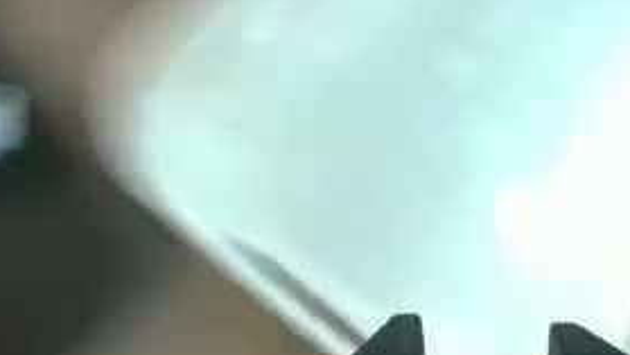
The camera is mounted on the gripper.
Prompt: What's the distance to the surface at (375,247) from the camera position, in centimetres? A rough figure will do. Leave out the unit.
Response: 24

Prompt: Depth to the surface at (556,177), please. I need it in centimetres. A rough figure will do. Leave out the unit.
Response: 24

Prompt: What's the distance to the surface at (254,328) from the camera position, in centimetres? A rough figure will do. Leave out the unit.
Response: 24

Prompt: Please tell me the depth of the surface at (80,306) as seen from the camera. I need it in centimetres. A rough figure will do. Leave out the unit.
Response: 24

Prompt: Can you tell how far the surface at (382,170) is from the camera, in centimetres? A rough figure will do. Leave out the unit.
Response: 24

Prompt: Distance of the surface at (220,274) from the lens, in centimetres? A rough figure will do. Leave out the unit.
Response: 24

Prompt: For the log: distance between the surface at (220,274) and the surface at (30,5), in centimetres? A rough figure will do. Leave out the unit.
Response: 10

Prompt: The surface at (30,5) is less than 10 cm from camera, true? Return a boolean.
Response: False

